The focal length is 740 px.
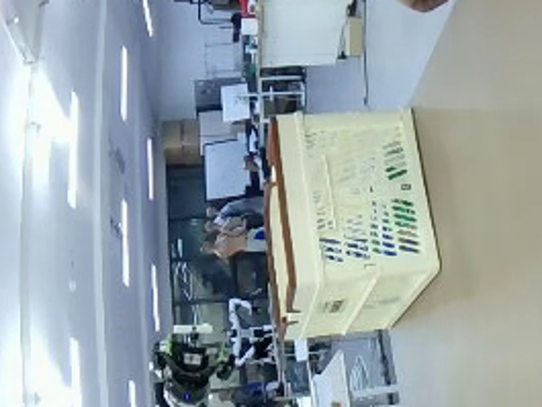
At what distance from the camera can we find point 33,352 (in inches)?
148.50

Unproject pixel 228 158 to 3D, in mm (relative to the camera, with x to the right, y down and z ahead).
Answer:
(-285, -292, 4844)

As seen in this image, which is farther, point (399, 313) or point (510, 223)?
point (399, 313)

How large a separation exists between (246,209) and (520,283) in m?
4.169

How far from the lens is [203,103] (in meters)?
4.895

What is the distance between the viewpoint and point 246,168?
482.8 centimetres

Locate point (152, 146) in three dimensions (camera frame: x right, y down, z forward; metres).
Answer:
(-0.795, -0.379, 4.904)

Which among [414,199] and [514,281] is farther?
[414,199]

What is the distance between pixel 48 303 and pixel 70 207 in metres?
0.680

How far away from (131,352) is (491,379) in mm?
4532

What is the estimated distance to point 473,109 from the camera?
77.2cm

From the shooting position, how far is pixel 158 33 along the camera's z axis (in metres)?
4.986

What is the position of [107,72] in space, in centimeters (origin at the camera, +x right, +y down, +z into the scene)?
(-113.5, -88.6, 496.9)

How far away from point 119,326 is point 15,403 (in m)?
1.421

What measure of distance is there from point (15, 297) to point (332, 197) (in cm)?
312.1

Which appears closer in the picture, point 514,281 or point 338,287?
point 514,281

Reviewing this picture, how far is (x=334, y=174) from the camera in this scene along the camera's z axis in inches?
37.36

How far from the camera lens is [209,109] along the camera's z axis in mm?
4885

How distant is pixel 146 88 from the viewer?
4950mm

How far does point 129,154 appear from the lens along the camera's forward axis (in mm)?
4909

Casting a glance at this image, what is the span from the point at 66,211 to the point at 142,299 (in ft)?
3.054
